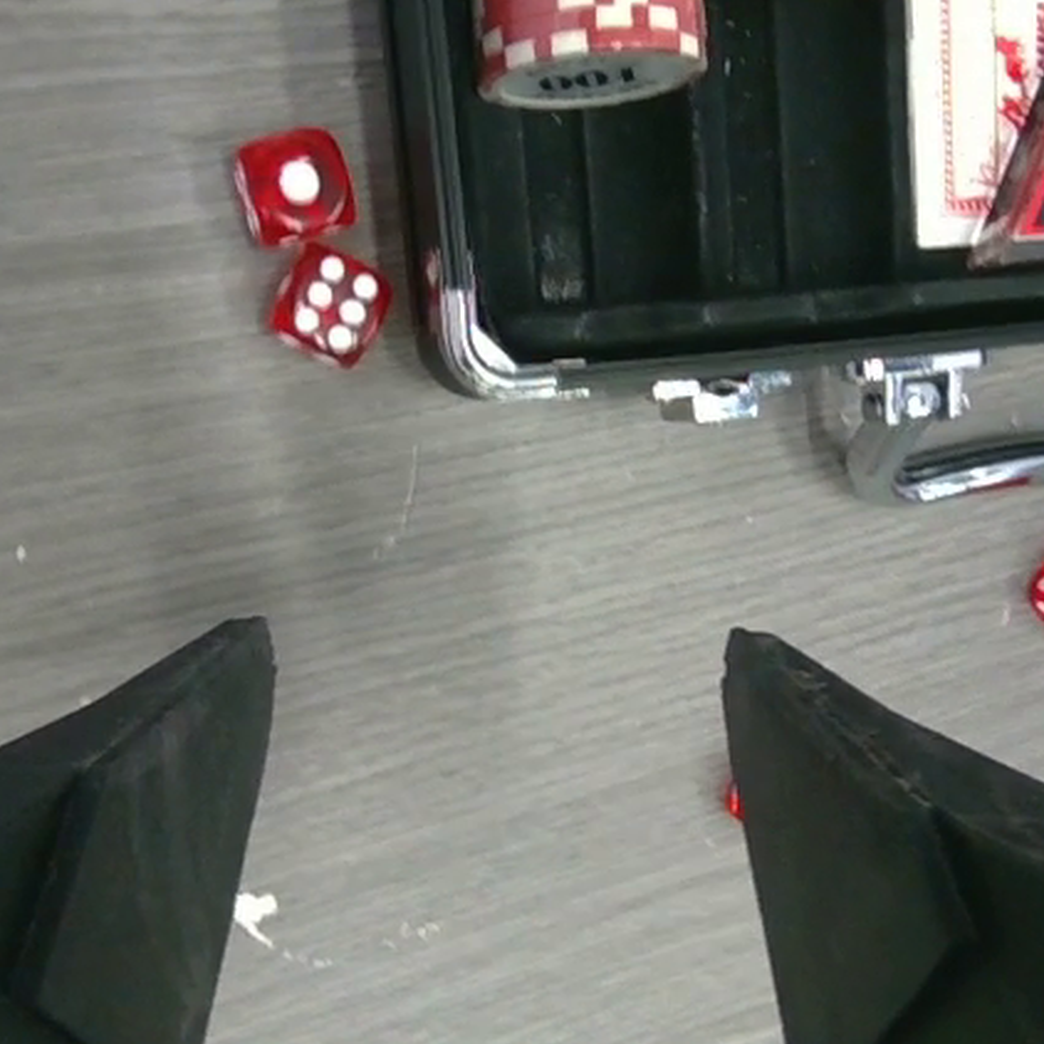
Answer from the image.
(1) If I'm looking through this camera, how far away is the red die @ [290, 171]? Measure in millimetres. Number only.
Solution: 183
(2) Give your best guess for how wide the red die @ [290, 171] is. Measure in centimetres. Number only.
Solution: 1.9
